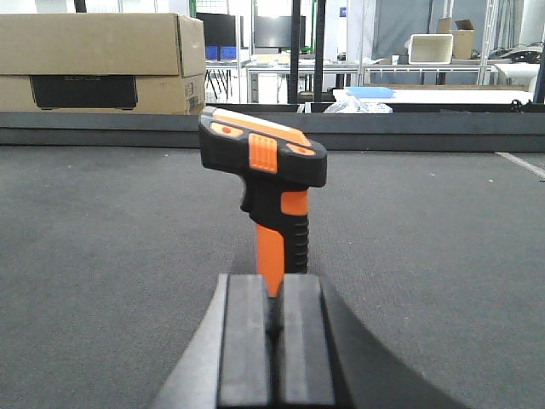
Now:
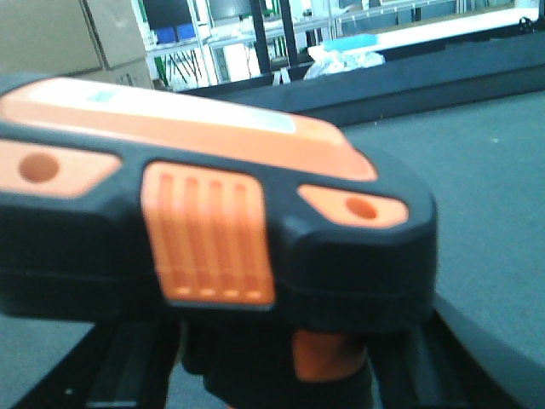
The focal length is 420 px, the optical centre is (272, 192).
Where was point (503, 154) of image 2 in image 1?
[432, 182]
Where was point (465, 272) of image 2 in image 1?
[376, 226]
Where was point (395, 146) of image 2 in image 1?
[368, 167]
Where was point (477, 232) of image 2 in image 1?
[392, 213]
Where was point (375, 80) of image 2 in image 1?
[367, 122]
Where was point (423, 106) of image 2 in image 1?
[398, 147]
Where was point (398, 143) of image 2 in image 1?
[371, 166]
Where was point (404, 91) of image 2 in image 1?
[386, 134]
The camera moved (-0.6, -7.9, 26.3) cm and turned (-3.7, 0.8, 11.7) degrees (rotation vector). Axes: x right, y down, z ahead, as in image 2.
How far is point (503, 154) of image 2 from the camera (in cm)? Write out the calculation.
In image 1: (432, 182)
Lens distortion: small
Without the rotation = (432, 182) rotated by (3.7, -0.8, -11.7) degrees = (418, 123)
Parallax in x = 418 - 503 = -85 px
Pixels from centre = 418 - 272 = 146 px
Depth = (focal length × move right - pixels from centre × move ahead) / parallax = (420 × (-0.6) - 146 × 26.3) / (-85) = (-252 - 3839.8) / (-85) = -4091.8 / (-85) = 48.1 cm
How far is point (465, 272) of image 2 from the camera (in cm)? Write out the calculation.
In image 1: (376, 226)
Lens distortion: small
Without the rotation = (376, 226) rotated by (3.7, -0.8, -11.7) degrees = (372, 178)
Parallax in y = 178 - 272 = -94 px
Pixels from centre = 178 - 192 = -14 px
Depth = (focal length × move down - pixels from centre × move ahead) / parallax = (420 × (-7.9) - (-14) × 26.3) / (-94) = (-3318 - (-368.2)) / (-94) = -2949.8 / (-94) = 31.4 cm
